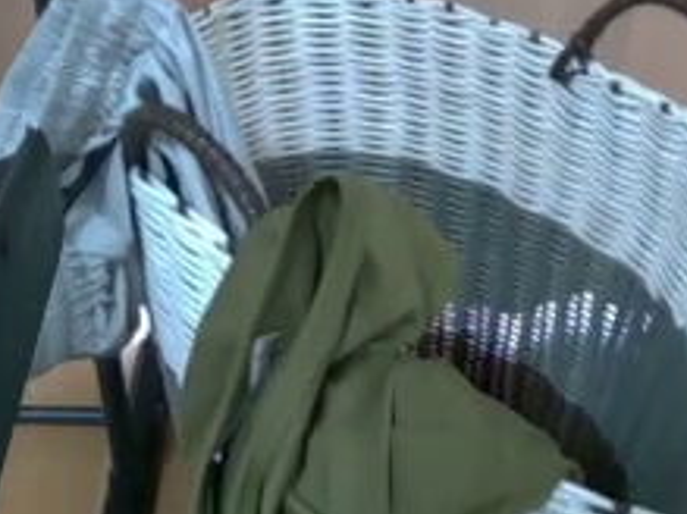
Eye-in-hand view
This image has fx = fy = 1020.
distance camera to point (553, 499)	39.7cm
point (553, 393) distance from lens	79.2cm
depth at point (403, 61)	73.6cm
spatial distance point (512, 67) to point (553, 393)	26.5cm
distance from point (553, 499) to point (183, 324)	21.2cm
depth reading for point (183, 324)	52.1cm
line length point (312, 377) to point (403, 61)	39.3cm
